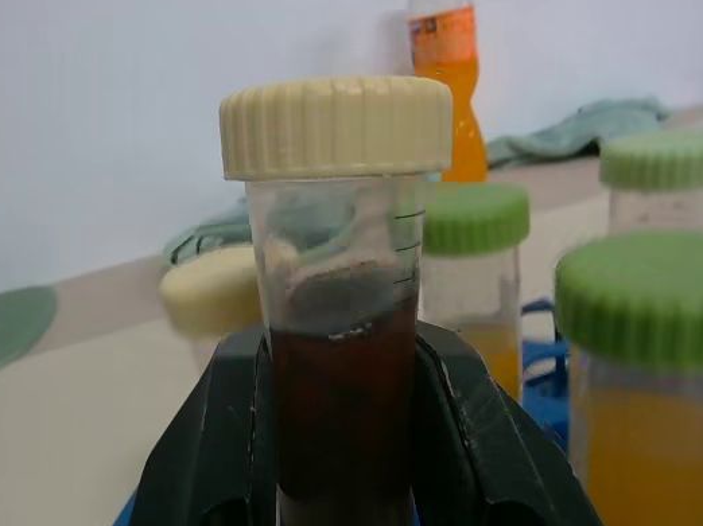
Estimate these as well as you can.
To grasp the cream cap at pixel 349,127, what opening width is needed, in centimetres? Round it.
That'd be about 1 centimetre.

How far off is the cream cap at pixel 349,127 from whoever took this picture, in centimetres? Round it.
The camera is 6 centimetres from the cream cap at pixel 349,127.

